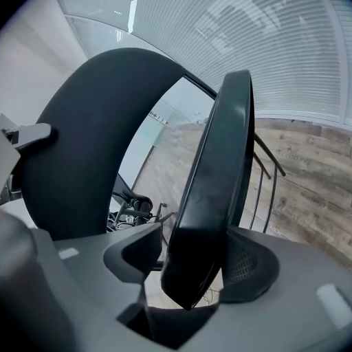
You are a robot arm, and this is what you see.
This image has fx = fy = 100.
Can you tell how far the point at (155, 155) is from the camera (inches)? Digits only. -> 147.3
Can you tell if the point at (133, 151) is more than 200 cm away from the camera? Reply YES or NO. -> YES
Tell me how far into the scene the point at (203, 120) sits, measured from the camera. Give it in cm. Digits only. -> 155.6
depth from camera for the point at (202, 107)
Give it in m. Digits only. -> 1.261
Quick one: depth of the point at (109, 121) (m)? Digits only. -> 0.152
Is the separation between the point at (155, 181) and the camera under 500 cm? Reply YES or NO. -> YES
